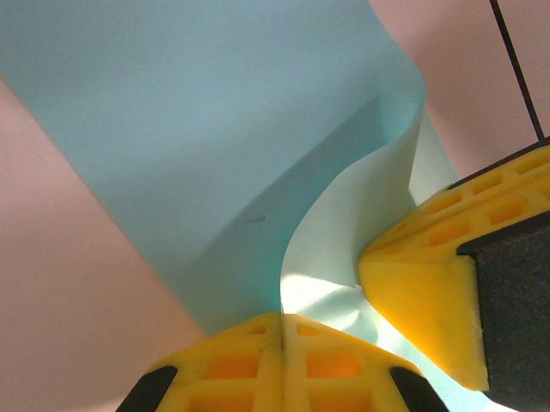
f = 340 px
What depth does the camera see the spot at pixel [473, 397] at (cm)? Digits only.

12.3

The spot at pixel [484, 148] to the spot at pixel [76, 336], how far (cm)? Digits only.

14.2

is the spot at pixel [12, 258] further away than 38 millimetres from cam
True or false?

true

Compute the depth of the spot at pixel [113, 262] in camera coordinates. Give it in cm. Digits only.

8.1

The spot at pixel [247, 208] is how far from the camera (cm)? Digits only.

9.3

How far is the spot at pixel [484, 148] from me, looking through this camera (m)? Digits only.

0.125

